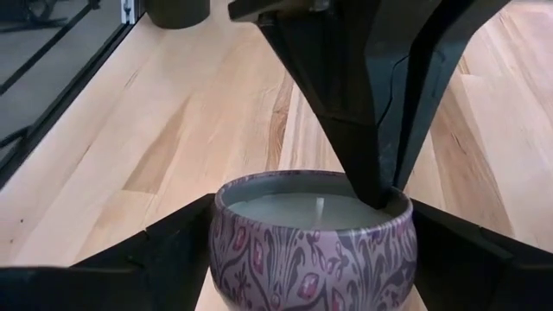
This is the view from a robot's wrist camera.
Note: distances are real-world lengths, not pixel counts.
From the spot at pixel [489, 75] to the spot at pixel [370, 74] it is 305 millimetres.
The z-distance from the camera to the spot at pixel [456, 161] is 233 millimetres.
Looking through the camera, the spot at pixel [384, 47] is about 66 millimetres away.
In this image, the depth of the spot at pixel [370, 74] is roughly 68 millimetres.
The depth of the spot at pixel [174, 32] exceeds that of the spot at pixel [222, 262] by 292 millimetres.
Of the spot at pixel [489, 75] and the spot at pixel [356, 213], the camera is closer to the spot at pixel [356, 213].
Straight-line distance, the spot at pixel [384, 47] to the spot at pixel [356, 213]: 54 millimetres.
